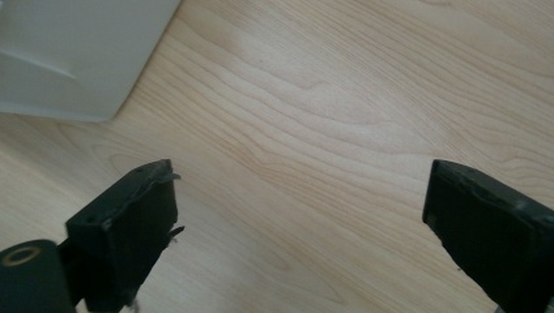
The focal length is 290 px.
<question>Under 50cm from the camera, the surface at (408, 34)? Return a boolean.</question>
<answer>true</answer>
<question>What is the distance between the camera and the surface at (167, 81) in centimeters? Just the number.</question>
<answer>20.4</answer>
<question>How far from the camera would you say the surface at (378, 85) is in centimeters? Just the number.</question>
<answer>20.5</answer>
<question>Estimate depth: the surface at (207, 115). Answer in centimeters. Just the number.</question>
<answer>20.5</answer>
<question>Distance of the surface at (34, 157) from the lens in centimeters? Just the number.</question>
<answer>20.6</answer>
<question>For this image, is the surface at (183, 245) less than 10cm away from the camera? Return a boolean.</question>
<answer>false</answer>
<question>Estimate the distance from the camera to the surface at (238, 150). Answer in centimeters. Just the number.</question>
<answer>20.6</answer>
